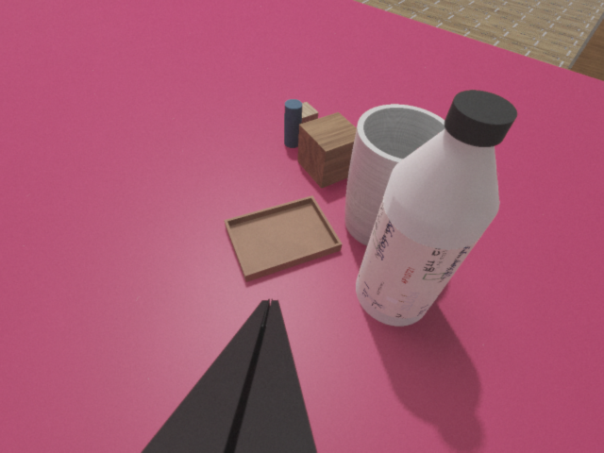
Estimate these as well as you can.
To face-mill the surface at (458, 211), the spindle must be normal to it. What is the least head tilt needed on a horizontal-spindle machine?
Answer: 28 deg
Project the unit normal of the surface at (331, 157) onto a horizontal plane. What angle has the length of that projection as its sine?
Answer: 90 deg
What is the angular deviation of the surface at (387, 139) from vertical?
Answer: 1 deg
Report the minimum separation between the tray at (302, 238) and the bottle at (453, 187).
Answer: 0.03 metres
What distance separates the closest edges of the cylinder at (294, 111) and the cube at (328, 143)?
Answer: 0.02 metres
